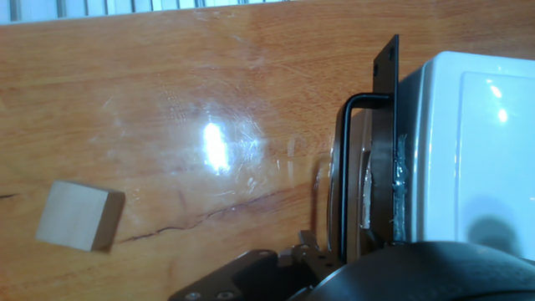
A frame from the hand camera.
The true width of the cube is 6.3 cm.
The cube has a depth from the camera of 31.1 cm.
